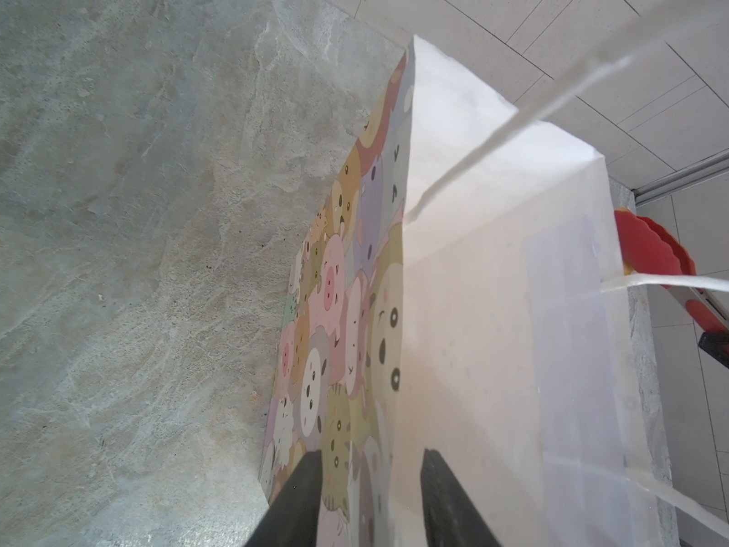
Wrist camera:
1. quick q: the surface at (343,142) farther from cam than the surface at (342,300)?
Yes
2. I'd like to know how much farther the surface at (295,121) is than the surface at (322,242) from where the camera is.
The range offset of the surface at (295,121) beyond the surface at (322,242) is 23.0cm.
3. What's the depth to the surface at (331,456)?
In this image, the depth of the surface at (331,456) is roughly 10.3cm.
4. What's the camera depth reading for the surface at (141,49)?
Measured from the camera, the surface at (141,49) is 34.1cm away.
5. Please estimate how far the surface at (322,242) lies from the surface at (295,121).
distance from the surface at (322,242) to the surface at (295,121) is roughly 28.9cm
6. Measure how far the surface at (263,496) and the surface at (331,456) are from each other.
Taking depth into account, the surface at (263,496) and the surface at (331,456) are 24.7cm apart.
